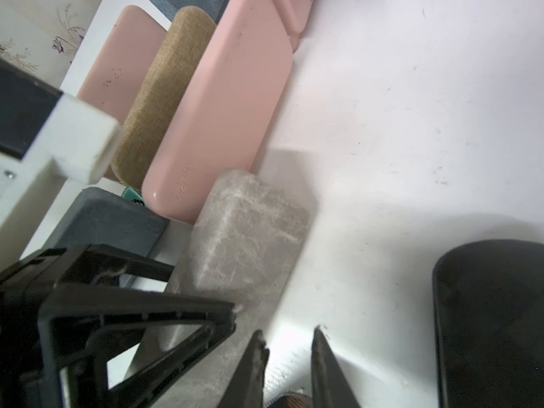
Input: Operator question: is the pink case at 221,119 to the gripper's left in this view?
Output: Yes
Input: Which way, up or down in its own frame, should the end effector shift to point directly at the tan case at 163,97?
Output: Up
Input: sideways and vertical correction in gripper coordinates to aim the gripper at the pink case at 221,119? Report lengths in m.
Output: Left by 0.044 metres, then up by 0.066 metres
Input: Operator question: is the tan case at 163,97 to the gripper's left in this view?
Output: Yes
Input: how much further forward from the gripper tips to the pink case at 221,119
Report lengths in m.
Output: 0.116 metres
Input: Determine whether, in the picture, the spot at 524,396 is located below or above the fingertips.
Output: Below
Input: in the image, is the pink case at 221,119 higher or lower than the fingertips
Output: Higher
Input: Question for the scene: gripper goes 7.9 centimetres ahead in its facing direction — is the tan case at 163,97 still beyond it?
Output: Yes
